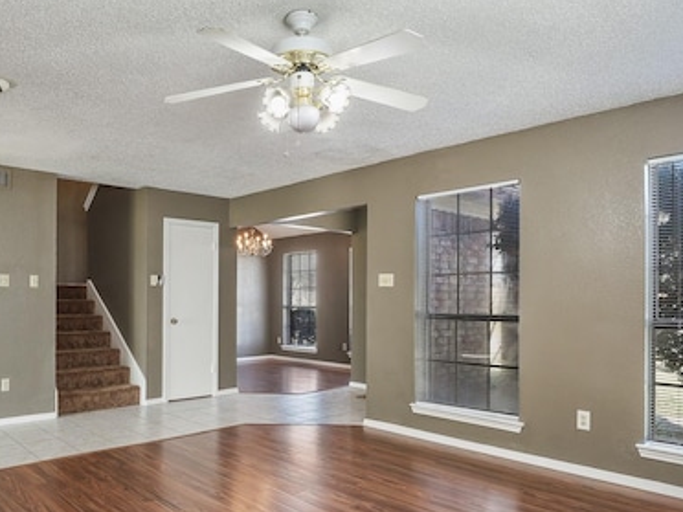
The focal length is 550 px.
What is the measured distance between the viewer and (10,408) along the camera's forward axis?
4.84 metres

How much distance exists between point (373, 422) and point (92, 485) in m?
2.66

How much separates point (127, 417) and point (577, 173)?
458 cm

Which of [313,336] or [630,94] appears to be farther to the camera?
[313,336]

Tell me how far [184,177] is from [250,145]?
4.73 feet

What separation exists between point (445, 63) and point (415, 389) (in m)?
2.85

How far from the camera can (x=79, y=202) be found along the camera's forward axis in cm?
760

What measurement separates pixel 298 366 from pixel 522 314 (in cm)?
602

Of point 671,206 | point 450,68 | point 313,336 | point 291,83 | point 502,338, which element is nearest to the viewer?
point 291,83

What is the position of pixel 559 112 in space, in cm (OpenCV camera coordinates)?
(143, -95, 398)

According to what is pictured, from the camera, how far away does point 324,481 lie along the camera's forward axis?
11.8ft

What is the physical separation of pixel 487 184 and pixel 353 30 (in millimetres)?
2270

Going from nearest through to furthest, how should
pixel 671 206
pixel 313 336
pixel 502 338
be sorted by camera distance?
pixel 671 206 < pixel 502 338 < pixel 313 336

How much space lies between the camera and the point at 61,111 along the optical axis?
3523 millimetres

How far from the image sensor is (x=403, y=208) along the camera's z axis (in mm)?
5061

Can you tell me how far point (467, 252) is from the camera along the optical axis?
4.77m

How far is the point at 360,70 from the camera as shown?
313cm

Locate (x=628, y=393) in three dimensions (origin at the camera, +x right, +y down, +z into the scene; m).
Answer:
(1.84, 0.91, 3.77)

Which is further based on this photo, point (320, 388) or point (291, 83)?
point (320, 388)

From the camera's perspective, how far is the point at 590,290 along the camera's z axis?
3.98 meters

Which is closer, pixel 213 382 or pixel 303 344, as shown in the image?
pixel 213 382

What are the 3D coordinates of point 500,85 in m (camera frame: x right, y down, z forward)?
(0.91, -0.99, 3.43)

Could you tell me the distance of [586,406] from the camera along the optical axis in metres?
3.93
